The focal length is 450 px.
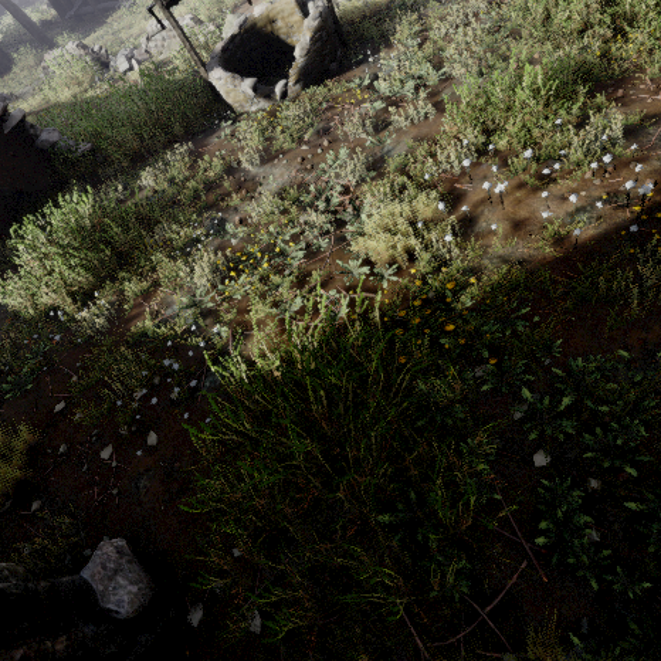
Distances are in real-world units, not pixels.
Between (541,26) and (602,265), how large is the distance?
3.55 meters

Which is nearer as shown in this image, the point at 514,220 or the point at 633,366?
the point at 633,366

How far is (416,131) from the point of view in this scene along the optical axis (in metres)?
4.96

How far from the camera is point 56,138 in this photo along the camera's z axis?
21.9 ft

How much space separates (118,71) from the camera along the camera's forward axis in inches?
454

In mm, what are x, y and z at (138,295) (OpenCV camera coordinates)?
(-2005, -360, 4562)

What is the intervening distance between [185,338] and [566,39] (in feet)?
15.9

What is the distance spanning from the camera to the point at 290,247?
4387mm

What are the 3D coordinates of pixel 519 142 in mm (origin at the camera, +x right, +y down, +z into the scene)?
(1577, -1583, 4002)

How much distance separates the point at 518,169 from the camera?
369 centimetres

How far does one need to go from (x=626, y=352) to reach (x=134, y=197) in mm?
5909

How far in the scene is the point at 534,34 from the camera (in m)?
5.05

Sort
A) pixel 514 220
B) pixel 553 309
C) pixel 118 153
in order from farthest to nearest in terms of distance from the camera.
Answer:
pixel 118 153, pixel 514 220, pixel 553 309

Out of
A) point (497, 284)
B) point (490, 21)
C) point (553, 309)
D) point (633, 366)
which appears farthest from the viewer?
point (490, 21)

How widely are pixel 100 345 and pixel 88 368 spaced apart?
0.27 metres

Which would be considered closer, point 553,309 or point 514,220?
point 553,309

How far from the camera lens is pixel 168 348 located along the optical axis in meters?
3.93

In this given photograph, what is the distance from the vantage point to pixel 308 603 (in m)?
2.13

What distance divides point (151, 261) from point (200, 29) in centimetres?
794

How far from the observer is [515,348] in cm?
272

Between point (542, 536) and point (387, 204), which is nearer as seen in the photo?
point (542, 536)

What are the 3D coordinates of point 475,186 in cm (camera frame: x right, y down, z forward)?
(118, -118, 386)

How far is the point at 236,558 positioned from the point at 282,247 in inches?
108
